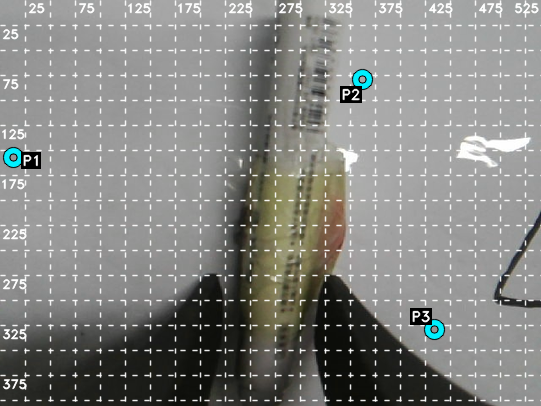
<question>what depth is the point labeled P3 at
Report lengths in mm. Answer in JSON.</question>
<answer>{"value_mm": 134}</answer>
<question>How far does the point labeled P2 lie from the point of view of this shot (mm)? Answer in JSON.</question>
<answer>{"value_mm": 121}</answer>
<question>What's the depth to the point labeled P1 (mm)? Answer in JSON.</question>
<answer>{"value_mm": 113}</answer>
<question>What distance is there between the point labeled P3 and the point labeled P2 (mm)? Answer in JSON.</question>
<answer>{"value_mm": 82}</answer>
